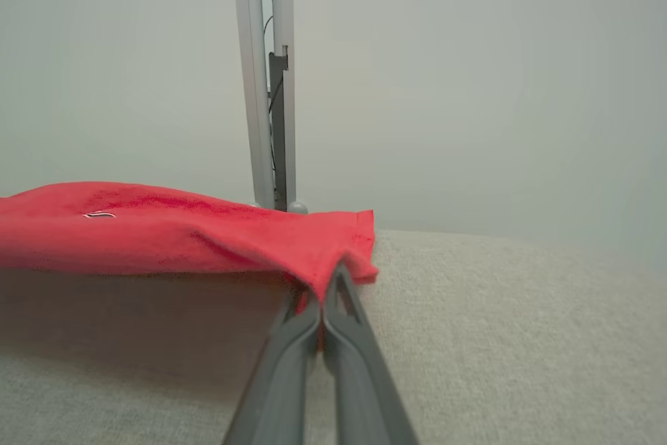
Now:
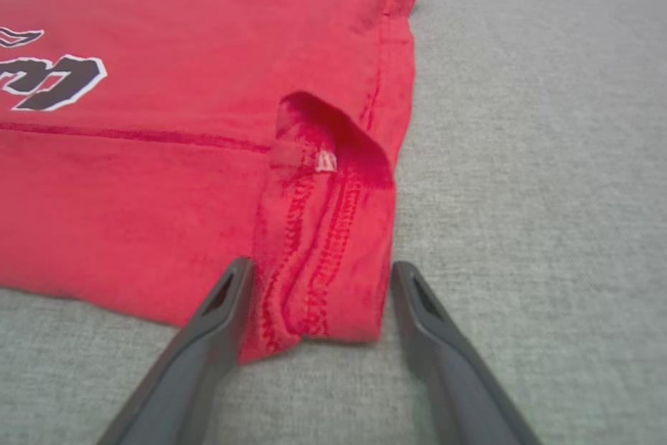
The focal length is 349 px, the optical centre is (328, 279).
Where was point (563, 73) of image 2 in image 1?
[522, 423]
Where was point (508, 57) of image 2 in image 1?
[469, 395]
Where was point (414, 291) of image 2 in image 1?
moved
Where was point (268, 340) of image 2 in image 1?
moved
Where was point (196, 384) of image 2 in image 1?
on the gripper
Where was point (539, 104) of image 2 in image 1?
out of view
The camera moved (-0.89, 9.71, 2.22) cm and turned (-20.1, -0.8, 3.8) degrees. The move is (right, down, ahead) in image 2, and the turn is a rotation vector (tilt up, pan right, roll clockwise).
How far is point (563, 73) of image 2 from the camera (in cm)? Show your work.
Same point in image 1: (522, 423)
Lens distortion: small
Without the rotation = (522, 423) rotated by (20.1, 0.8, -3.8) degrees = (519, 282)
Disparity in y = 282 - 73 = 209 px
Pixels from centre = 282 - 279 = 3 px
Depth = (focal length * move down - pixels from centre * move ahead) / disparity = (349 * 9.71 - 3 * 2.22) / 209 = (3388.79 - 6.66) / 209 = 3382.13 / 209 = 16.2 cm
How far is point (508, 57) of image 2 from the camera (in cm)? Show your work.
Same point in image 1: (469, 395)
Lens distortion: small
Without the rotation = (469, 395) rotated by (20.1, 0.8, -3.8) degrees = (471, 260)
Disparity in y = 260 - 57 = 203 px
Pixels from centre = 260 - 279 = -19 px
Depth = (focal length * move down - pixels from centre * move ahead) / disparity = (349 * 9.71 - (-19) * 2.22) / 203 = (3388.79 - (-42.18)) / 203 = 3430.97 / 203 = 16.9 cm
